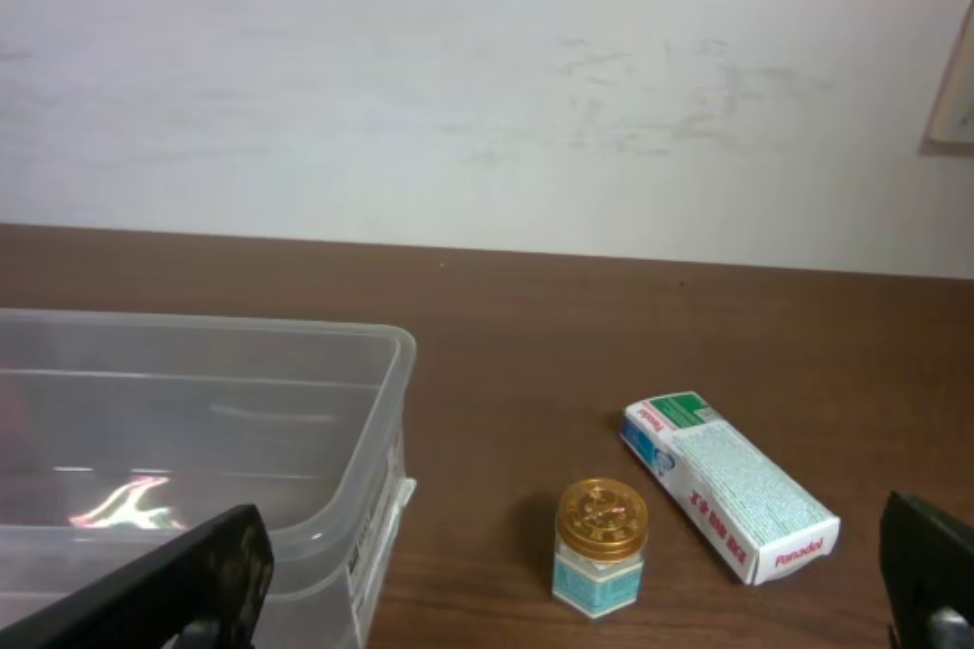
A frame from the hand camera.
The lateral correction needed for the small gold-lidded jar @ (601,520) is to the right.
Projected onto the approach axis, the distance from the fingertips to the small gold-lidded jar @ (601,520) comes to 12.0 cm.
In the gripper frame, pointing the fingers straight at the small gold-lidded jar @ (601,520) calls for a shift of 2.1 cm right and 10.8 cm down.
